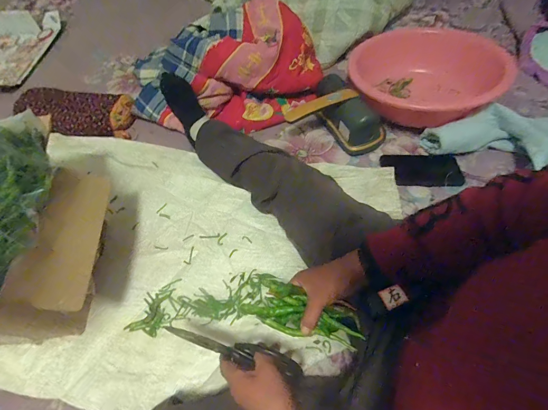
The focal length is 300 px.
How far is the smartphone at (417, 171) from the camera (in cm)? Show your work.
Edges: (381, 166), (459, 166)
True span across the line of sight ≈ 16.9 cm
Span in the image = 459 - 381 = 78 px
Depth = focal length * true span / span in the image = 300 * 16.9 / 78 = 65.0 cm
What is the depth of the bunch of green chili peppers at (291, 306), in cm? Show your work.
Edges: (247, 282), (361, 328)
True span across the line of sight ≈ 16.2 cm
Span in the image = sqrt((361 - 247)^2 + (328 - 282)^2) = 123 px
Depth = focal length * true span / span in the image = 300 * 16.2 / 123 = 39.5 cm
